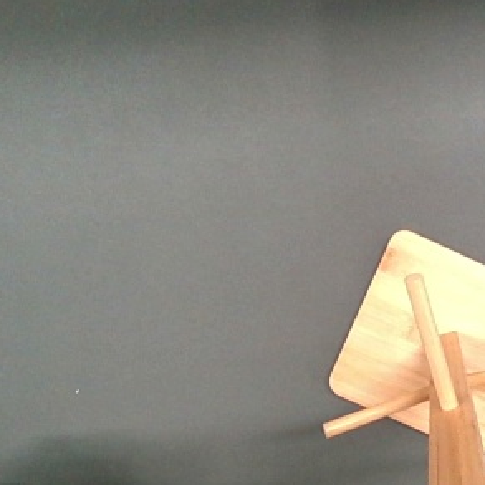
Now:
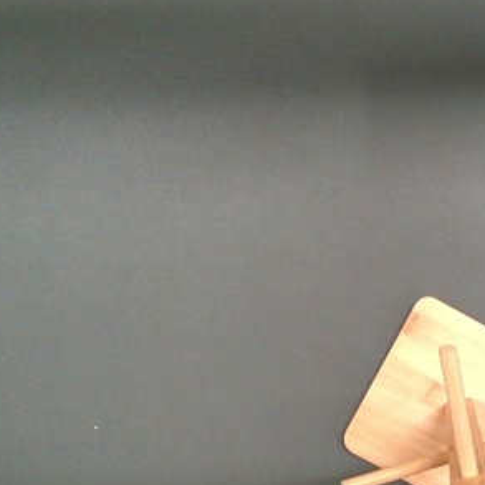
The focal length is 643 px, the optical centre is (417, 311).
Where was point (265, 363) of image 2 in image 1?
[242, 312]
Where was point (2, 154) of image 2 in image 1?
out of view
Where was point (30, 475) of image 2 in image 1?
[17, 444]
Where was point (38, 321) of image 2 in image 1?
[4, 288]
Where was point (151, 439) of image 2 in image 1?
[134, 398]
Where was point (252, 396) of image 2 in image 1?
[232, 346]
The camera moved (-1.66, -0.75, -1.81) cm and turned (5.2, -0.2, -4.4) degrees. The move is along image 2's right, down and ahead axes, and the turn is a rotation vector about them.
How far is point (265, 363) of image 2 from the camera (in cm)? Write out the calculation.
Match in image 1: (242, 312)
Lens distortion: small
Corrected for the turn = (242, 312) rotated by (-5.2, 0.2, 4.4) degrees = (242, 357)
Shift in x = 242 - 265 = -23 px
Pixels from centre = 242 - 417 = -175 px
Depth = (focal length * move right - pixels from centre * move ahead) / shift = (643 * (-1.66) - (-175) * (-1.81)) / (-23) = (-1067.38 - 316.75) / (-23) = -1384.13 / (-23) = 60.2 cm
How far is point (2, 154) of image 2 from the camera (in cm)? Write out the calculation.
Match in image 1: out of view, so can't triangulate
Depth: about 59.7 cm
